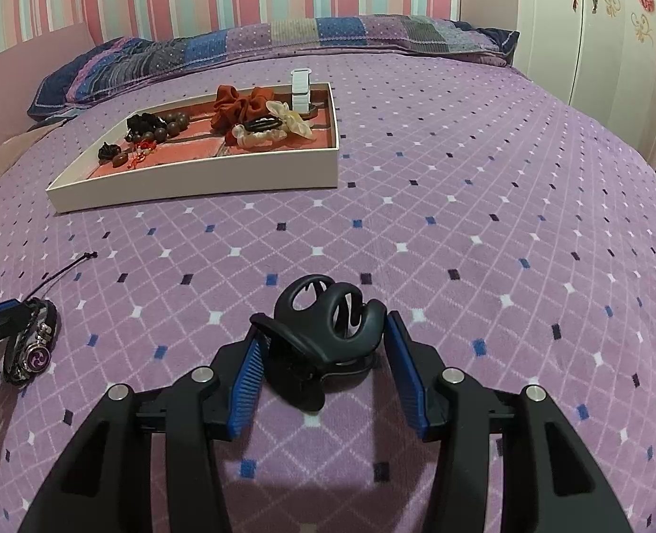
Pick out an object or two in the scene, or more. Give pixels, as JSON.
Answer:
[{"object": "black hair tie", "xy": [263, 124]}, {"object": "round purple charm", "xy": [37, 354]}]

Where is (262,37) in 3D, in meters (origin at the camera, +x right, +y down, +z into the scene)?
(-0.225, -0.785, 0.765)

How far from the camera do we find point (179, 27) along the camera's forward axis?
108.6 centimetres

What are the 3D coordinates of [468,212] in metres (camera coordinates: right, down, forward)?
(0.106, -0.040, 0.201)

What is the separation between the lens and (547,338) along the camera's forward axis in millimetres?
122

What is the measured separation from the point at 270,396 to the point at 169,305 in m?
0.081

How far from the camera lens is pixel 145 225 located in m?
0.205

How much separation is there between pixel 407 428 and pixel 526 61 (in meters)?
1.388

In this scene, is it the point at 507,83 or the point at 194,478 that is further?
the point at 507,83

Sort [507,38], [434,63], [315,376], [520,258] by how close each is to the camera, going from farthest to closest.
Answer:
1. [507,38]
2. [434,63]
3. [520,258]
4. [315,376]

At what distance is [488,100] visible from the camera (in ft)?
1.374

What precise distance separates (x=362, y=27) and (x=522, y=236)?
101.1cm

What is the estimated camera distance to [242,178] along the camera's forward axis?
0.220 metres

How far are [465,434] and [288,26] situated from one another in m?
1.141

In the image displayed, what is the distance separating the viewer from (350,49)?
798mm

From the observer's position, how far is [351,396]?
0.383 ft

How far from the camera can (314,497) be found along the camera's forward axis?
0.282ft

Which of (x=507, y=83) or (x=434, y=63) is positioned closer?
(x=507, y=83)
